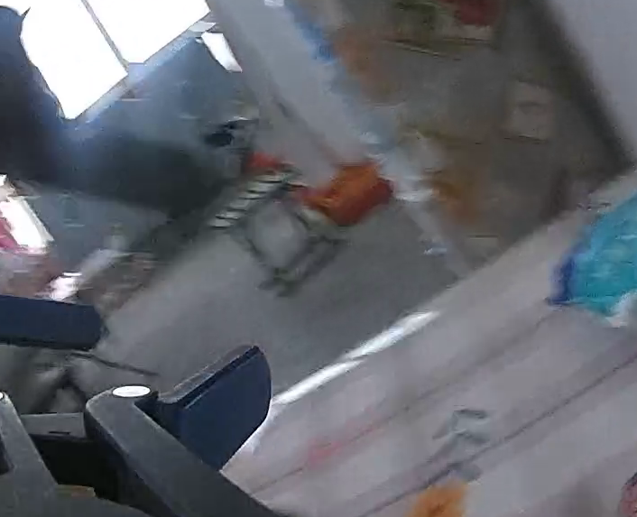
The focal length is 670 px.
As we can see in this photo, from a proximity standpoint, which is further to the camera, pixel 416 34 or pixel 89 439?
pixel 416 34

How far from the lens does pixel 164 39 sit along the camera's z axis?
3.73m

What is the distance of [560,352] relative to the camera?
12.73 inches

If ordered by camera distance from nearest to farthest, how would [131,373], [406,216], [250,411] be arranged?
[250,411] → [406,216] → [131,373]

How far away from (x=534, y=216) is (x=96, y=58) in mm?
3650

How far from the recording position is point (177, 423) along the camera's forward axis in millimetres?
106

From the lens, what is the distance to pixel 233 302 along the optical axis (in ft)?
8.15

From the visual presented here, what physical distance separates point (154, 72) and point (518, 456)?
151.32 inches

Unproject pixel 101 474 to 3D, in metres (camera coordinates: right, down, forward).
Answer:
(-0.031, 0.030, 0.088)

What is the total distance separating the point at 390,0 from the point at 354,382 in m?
0.37

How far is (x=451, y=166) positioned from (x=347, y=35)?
0.18m

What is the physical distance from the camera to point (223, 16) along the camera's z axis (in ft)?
8.02

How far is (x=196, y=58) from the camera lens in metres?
3.76

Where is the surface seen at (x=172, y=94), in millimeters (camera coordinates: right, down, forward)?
(-879, -930, 3826)

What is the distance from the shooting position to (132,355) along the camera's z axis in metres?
2.80

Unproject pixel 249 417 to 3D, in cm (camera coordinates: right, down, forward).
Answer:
(-1.4, 3.0, 12.6)

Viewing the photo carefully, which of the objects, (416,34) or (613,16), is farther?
(416,34)

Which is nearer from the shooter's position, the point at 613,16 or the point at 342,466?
the point at 342,466

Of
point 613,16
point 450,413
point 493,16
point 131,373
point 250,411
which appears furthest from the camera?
point 131,373

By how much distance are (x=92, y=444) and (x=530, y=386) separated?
27.1 cm

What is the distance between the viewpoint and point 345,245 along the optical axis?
7.119ft

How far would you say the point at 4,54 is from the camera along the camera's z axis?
0.13 m

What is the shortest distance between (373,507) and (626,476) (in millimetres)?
139
